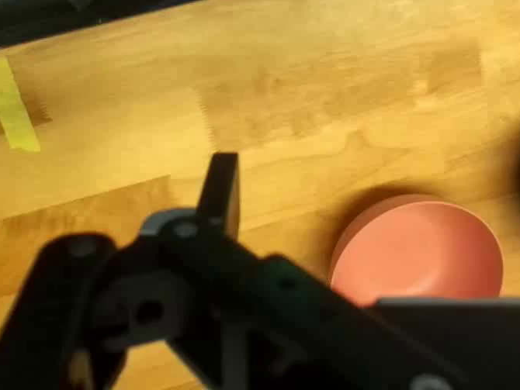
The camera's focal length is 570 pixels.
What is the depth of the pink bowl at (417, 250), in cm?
56.7
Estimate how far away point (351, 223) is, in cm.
55.1
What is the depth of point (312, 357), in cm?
7.7
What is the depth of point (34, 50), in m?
0.499
